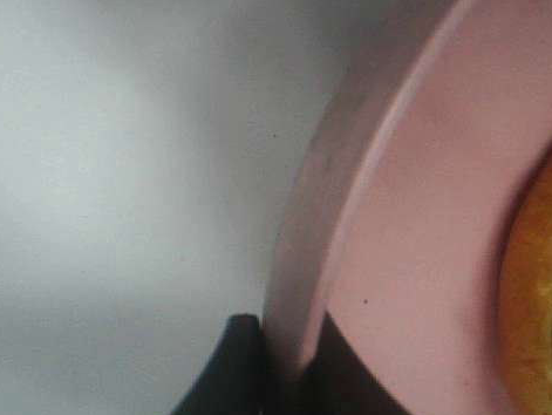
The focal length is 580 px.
Q: What is the depth value of the spot at (328, 409)? Answer in a sentence.
A: From the viewpoint of this photo, the spot at (328, 409) is 81 mm away.
Q: Depth reading at the spot at (543, 65)? Tell me briefly.
A: The camera depth at the spot at (543, 65) is 137 mm.
Q: The spot at (114, 379) vs the spot at (284, 345), which is nearer the lens? Answer in a sentence.
A: Comparing the spot at (114, 379) and the spot at (284, 345), the smaller distance from the camera belongs to the spot at (284, 345).
Q: Would you say the spot at (122, 373) is behind the spot at (72, 116), depth-wise, from the camera's view?
A: Yes
